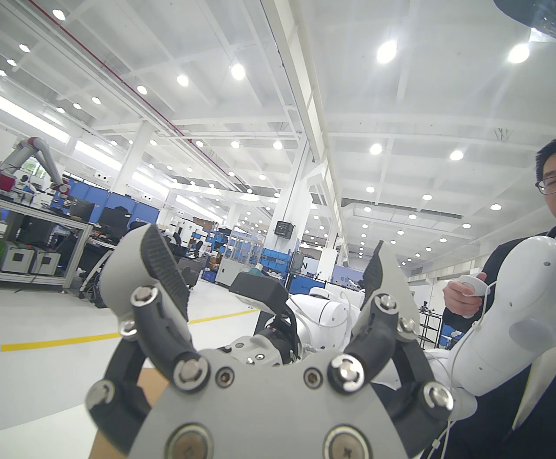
From where the camera sits, does the surface at (184, 236) lie nearer than the surface at (94, 305)? Answer in JSON.
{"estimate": false}
In this picture, how far from the camera is the surface at (122, 121) in m? Answer in JSON.
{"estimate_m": 5.69}
I'd like to know the distance between the surface at (408, 254) and the surface at (329, 252). Report lengths in m. Answer in JSON.
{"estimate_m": 2.93}
Could you estimate how far the surface at (237, 286) is from the camera in m? Answer in JSON.
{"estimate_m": 0.24}
Am I right that the surface at (75, 258) is closer to the camera than the surface at (329, 252), or not? Answer in JSON.
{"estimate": true}
